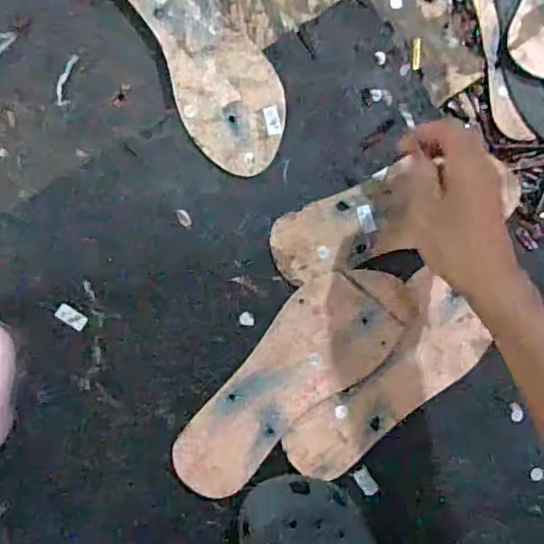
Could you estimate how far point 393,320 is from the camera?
501 mm

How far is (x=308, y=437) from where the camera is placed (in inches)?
19.84

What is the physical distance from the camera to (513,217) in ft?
1.74

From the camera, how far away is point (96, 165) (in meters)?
0.48

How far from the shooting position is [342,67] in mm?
495

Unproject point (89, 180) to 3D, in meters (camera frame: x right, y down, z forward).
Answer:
(-0.153, -0.078, 0.482)

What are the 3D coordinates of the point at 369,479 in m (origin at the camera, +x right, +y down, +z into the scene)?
(0.085, 0.178, 0.513)

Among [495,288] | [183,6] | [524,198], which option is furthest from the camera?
[524,198]

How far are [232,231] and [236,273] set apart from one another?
3.7cm

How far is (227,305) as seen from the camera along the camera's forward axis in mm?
497

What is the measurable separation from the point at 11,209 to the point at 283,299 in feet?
0.78

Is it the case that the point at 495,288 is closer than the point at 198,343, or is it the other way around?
the point at 495,288

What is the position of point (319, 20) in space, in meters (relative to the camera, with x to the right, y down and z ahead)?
(0.043, -0.226, 0.495)

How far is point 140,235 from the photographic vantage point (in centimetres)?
48.9

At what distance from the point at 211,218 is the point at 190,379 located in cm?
13.7

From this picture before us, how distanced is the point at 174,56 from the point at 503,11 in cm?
31.8

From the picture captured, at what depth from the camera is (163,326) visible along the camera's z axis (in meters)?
0.49

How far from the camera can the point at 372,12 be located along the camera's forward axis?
50.1 cm

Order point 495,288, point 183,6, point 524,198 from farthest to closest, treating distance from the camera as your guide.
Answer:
point 524,198 > point 183,6 > point 495,288

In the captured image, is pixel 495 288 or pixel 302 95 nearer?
pixel 495 288

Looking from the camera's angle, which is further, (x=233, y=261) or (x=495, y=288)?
(x=233, y=261)

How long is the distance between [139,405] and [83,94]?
0.873 feet

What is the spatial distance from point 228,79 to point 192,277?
6.83 inches
